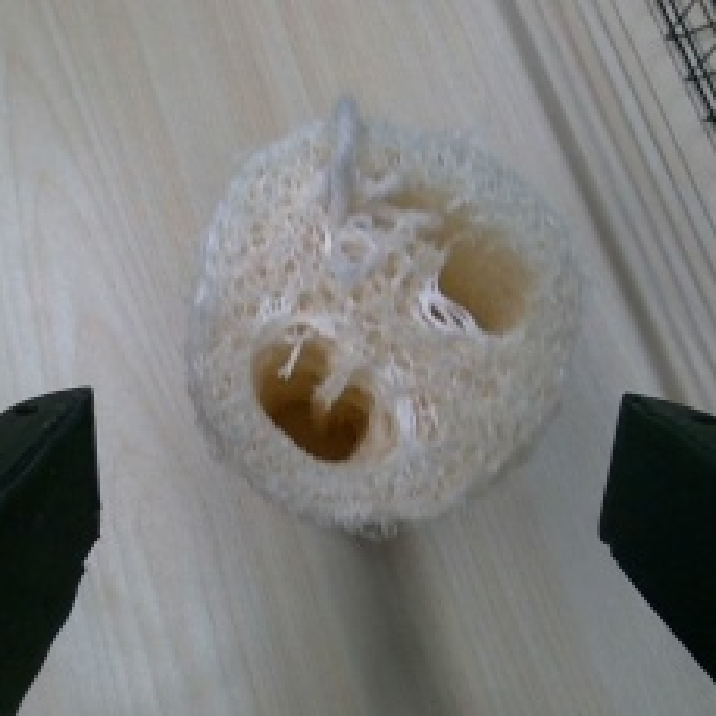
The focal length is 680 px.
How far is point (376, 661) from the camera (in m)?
0.170
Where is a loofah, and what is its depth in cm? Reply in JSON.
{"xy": [383, 373], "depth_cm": 10.4}
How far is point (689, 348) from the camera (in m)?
0.174
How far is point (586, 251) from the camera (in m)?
0.179
